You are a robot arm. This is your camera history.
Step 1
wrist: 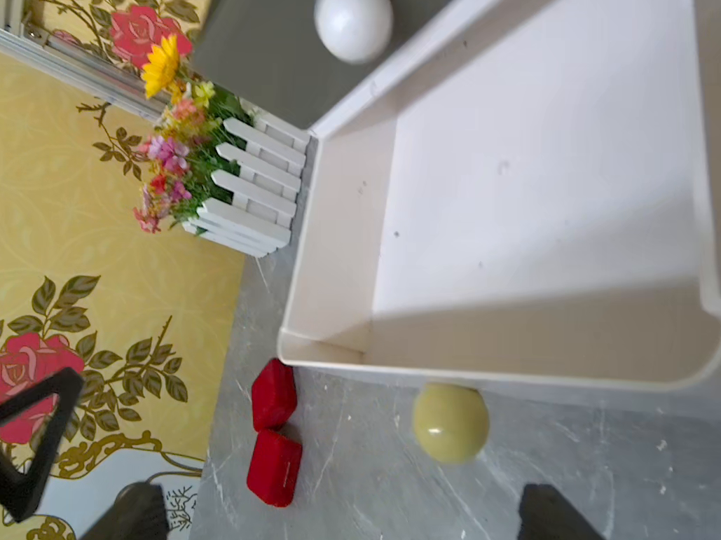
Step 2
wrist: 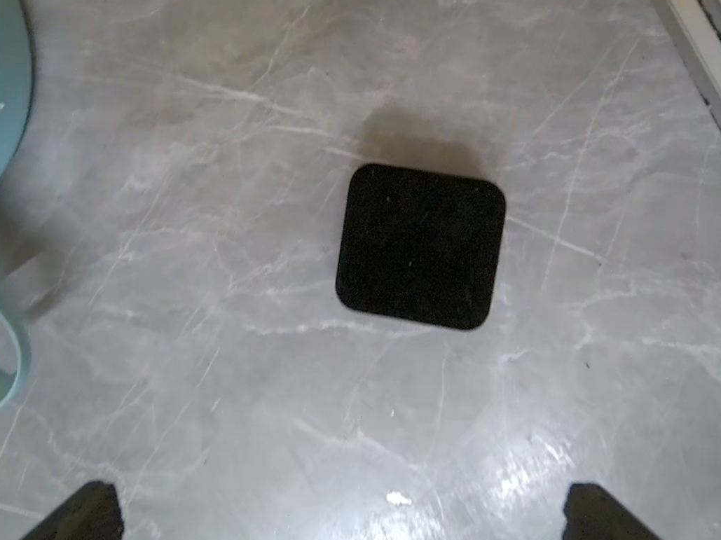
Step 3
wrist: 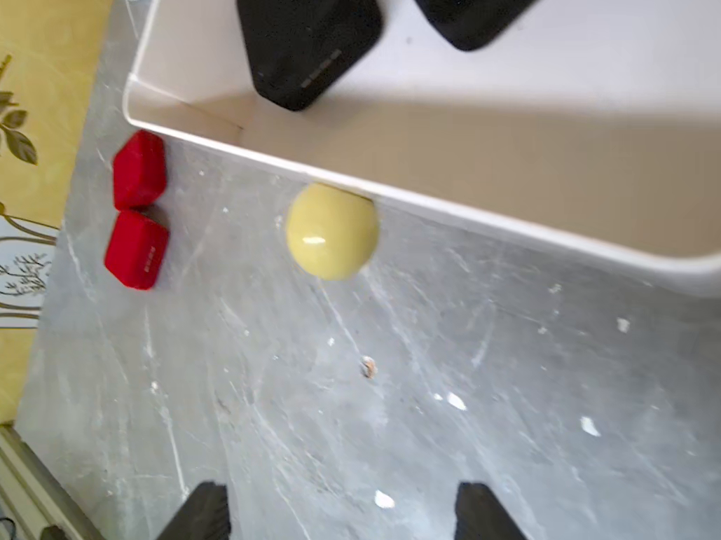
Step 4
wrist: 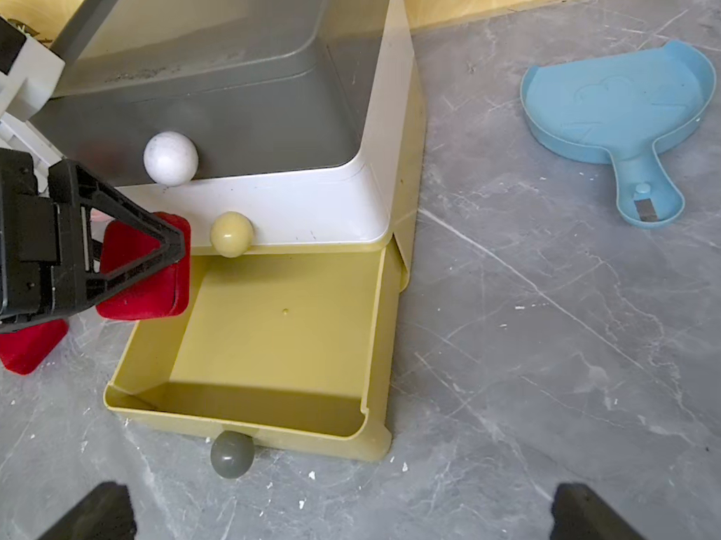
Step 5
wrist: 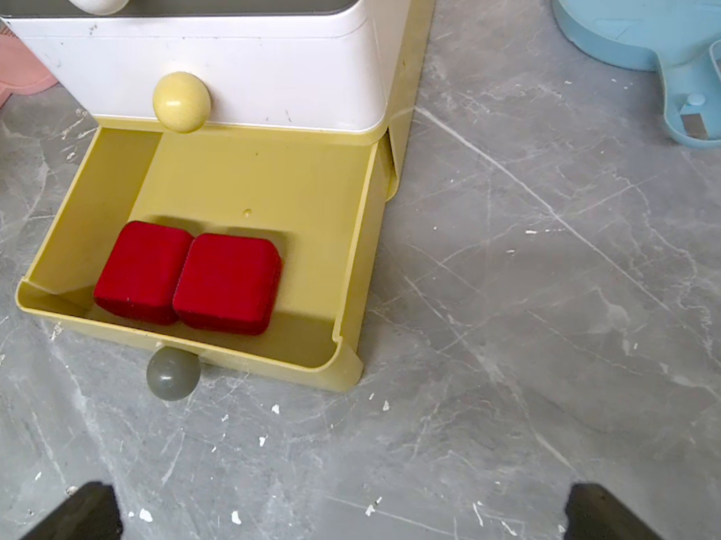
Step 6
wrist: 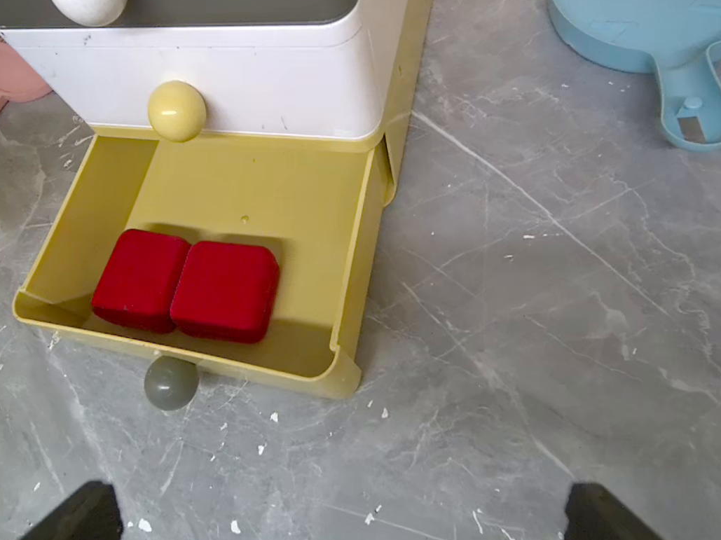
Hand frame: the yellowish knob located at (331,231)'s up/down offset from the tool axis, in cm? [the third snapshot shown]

up: 3.0

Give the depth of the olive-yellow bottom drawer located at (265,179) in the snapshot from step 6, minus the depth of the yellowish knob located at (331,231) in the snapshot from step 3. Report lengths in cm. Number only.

20.8

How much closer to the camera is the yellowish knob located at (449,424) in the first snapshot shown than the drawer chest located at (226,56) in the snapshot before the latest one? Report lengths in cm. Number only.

4.8

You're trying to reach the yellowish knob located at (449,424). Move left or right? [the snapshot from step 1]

right

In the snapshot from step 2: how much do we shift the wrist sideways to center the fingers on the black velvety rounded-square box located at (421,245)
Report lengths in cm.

right: 3.2

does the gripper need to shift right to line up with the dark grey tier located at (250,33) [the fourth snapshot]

No.

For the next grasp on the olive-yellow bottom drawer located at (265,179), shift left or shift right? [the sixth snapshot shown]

left

